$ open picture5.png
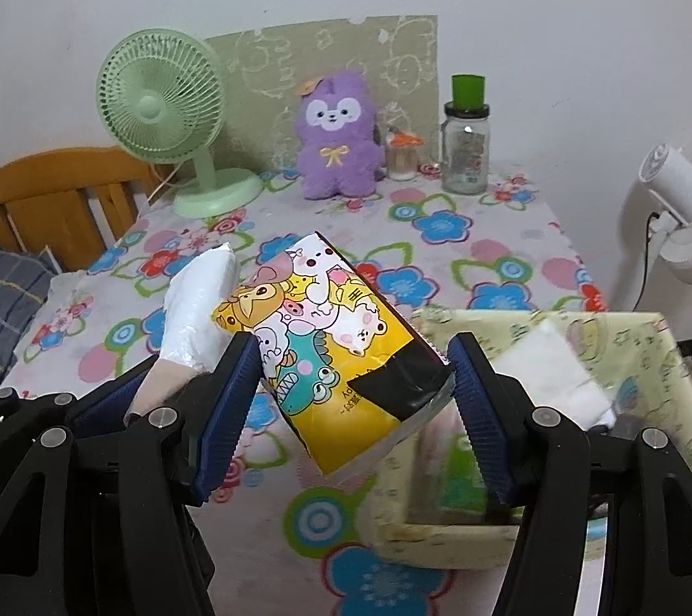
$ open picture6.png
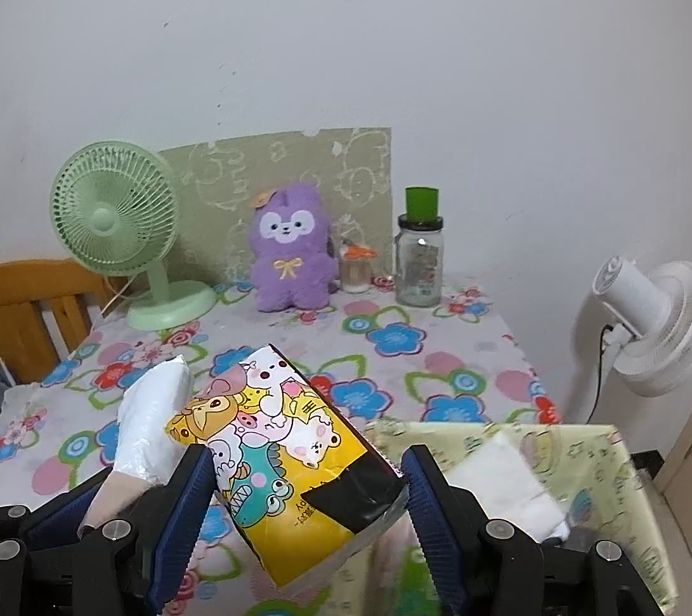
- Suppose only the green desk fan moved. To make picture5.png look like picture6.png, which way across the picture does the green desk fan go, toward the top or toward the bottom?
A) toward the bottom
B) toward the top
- A) toward the bottom
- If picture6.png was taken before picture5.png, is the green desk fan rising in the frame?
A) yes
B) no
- A) yes
